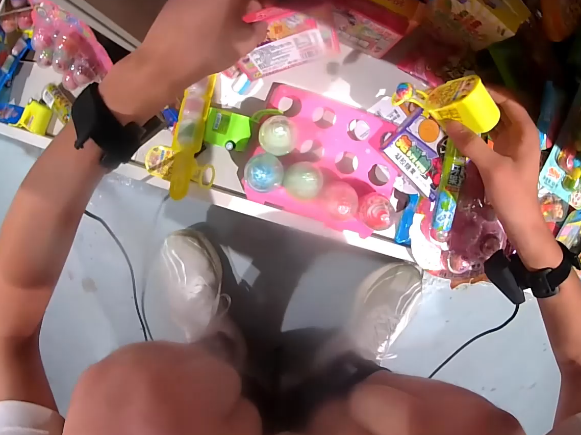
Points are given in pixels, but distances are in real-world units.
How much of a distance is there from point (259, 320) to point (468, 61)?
1.742 feet

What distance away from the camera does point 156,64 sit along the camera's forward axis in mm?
172

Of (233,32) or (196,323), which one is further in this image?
(196,323)

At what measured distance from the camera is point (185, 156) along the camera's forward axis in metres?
0.338

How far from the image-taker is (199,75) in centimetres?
19.1

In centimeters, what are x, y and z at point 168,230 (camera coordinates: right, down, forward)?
(-21.2, 2.2, 51.7)

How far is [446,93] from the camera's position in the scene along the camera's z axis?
0.744ft

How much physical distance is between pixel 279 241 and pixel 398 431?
1.291 feet

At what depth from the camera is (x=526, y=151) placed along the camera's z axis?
200mm

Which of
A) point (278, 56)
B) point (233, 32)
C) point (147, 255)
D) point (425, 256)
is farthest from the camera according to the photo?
point (147, 255)

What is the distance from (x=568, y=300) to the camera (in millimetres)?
216

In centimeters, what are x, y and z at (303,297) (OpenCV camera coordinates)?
(2.2, 14.5, 55.6)

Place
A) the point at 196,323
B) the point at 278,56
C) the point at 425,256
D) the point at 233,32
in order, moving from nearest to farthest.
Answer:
the point at 233,32, the point at 278,56, the point at 425,256, the point at 196,323

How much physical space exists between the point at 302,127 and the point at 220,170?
0.116 m

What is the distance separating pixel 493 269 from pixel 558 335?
11.8 centimetres

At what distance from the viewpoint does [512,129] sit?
0.213 m

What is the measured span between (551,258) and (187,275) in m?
0.475

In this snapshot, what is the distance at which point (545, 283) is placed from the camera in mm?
226

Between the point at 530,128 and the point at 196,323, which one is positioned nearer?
the point at 530,128

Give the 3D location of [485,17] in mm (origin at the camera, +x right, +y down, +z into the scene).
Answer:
(207, -228, 246)

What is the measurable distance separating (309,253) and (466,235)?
278 millimetres

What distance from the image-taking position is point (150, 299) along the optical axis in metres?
0.545

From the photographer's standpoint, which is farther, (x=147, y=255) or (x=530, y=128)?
(x=147, y=255)
